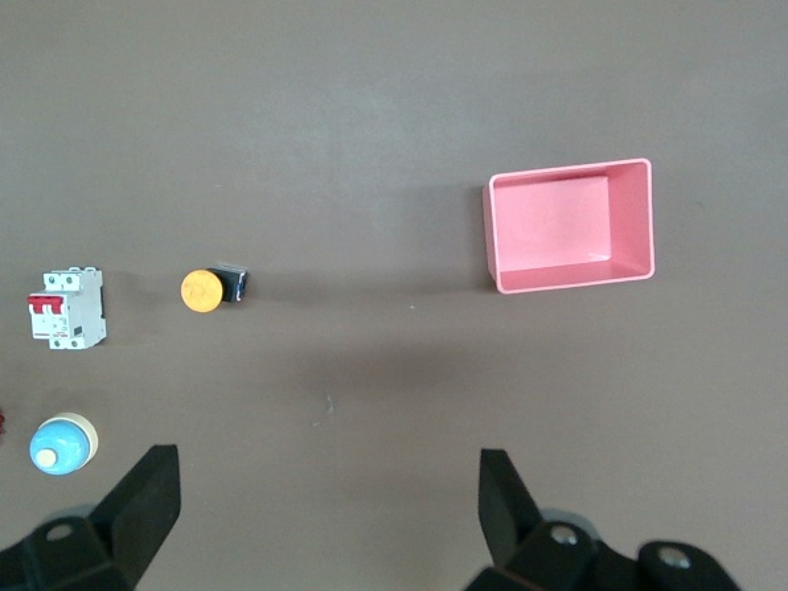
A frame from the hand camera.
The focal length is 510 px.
pre-approach gripper alignment for the pink box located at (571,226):
225 millimeters right / 68 millimeters up
side shift to align with the yellow cap:
137 millimeters left
sensor-to-pink box distance:
527 millimeters
wrist image vertical delta from the gripper's centerline to the yellow cap:
12 millimeters up
